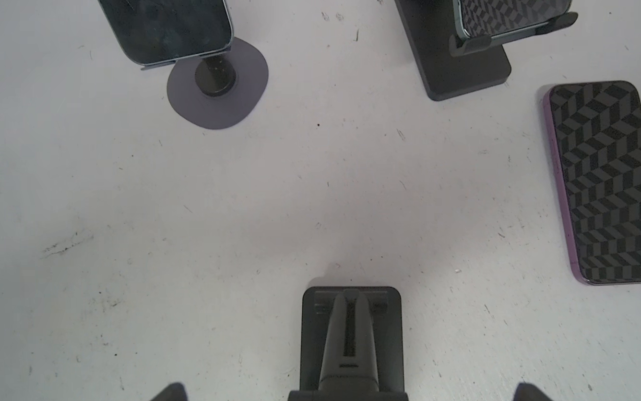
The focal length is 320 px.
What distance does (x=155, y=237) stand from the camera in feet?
0.86

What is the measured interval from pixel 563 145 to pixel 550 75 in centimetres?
6.4

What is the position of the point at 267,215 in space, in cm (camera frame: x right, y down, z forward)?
(-3.9, 1.2, 25.5)

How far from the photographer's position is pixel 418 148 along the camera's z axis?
0.25 metres

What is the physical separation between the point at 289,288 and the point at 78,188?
195mm

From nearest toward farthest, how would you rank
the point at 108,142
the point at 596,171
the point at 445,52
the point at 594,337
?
the point at 594,337 → the point at 596,171 → the point at 445,52 → the point at 108,142

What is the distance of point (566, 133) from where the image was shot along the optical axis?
0.768ft

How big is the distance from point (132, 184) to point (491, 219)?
28.6 centimetres

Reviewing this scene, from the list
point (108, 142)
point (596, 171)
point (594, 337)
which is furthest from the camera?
point (108, 142)

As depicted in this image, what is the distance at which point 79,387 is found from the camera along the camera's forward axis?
0.782 ft

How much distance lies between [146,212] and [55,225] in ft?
0.25

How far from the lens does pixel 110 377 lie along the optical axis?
0.778 ft

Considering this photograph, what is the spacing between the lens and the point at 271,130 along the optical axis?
27.4 cm

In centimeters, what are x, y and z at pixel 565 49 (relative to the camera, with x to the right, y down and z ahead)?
(20.8, -12.0, 26.2)

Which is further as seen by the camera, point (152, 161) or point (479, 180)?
point (152, 161)

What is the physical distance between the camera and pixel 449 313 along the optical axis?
0.22 meters

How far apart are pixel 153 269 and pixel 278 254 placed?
9.8 centimetres

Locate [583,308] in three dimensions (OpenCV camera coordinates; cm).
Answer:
(18.4, 7.0, 20.7)

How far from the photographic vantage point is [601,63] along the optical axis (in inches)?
10.02

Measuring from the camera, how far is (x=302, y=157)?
0.867 ft

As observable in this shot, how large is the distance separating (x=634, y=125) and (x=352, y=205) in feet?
0.72

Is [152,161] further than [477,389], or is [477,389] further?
[152,161]
